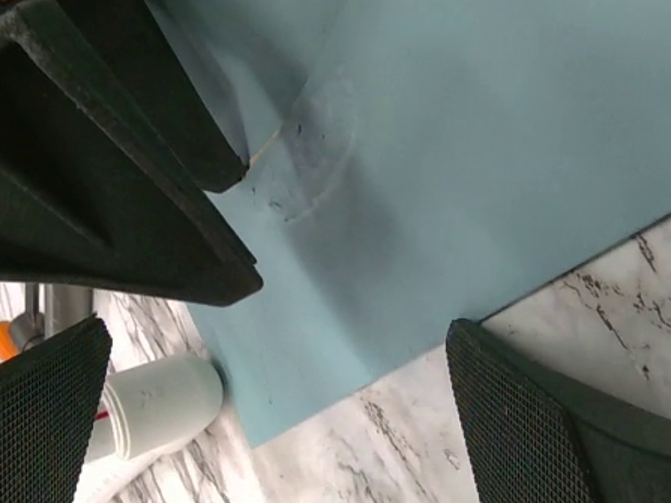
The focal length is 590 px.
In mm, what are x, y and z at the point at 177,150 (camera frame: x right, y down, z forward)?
(-53, -34, 197)

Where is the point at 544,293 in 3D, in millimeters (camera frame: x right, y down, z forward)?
(47, 9, 134)

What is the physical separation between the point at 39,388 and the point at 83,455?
0.031 meters

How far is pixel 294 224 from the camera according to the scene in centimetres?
19.5

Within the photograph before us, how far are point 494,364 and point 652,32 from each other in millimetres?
68

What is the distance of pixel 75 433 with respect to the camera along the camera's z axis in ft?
0.416

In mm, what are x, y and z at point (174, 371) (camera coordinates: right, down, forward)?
(-64, 48, 230)

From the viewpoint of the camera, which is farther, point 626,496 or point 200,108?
point 200,108

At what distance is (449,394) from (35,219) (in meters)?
0.111

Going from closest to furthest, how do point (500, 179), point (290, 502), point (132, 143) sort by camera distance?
point (132, 143)
point (500, 179)
point (290, 502)

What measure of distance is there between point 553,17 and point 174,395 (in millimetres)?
180

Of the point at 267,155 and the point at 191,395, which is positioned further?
the point at 191,395

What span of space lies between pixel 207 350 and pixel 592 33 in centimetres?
19.2

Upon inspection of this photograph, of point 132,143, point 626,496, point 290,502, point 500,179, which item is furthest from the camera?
point 290,502

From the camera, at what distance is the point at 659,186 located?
0.372 feet

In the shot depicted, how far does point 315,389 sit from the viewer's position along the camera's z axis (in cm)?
20.3

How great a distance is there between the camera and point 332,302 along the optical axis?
18.8 centimetres

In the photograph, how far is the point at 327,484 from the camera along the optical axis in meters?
0.207

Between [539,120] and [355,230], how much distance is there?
0.064m

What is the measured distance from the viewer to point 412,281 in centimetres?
16.2

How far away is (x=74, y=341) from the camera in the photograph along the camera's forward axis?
12.7cm

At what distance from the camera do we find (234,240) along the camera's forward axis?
137 millimetres

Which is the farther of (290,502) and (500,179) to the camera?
(290,502)
